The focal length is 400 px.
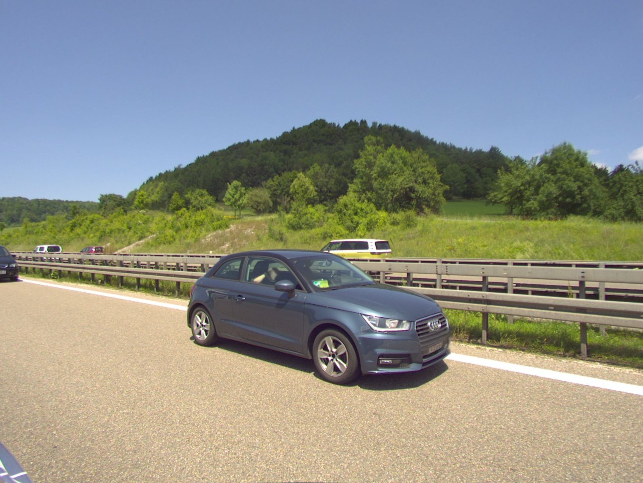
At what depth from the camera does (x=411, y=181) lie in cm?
5363

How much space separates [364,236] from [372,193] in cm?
2979

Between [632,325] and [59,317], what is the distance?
9947 mm

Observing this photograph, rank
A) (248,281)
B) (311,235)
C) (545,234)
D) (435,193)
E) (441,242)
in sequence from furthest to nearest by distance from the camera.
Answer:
(435,193)
(311,235)
(441,242)
(545,234)
(248,281)

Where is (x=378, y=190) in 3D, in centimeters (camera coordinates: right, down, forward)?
(827, -723, 5884)

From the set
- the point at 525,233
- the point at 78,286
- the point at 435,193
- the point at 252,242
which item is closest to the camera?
the point at 78,286

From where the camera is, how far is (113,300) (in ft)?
36.2

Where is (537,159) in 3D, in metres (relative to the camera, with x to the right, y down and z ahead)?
(27.50, -10.17, 52.49)

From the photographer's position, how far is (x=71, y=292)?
43.2 ft

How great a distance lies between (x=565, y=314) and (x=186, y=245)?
170ft

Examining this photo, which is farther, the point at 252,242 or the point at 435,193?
the point at 435,193

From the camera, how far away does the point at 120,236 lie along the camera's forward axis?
68416mm

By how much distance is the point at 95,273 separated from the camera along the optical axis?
15364 mm

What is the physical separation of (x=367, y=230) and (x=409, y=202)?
735 inches

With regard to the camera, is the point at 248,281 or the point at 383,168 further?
the point at 383,168

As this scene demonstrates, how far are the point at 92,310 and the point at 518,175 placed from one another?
5439 cm

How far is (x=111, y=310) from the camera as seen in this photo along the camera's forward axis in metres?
9.24

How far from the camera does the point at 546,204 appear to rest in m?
48.2

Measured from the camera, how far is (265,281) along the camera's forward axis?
504 centimetres

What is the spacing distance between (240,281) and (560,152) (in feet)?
182

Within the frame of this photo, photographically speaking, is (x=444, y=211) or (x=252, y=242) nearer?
(x=252, y=242)

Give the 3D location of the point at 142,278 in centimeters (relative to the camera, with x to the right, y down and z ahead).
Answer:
(-593, 118, 1299)

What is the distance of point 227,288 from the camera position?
214 inches
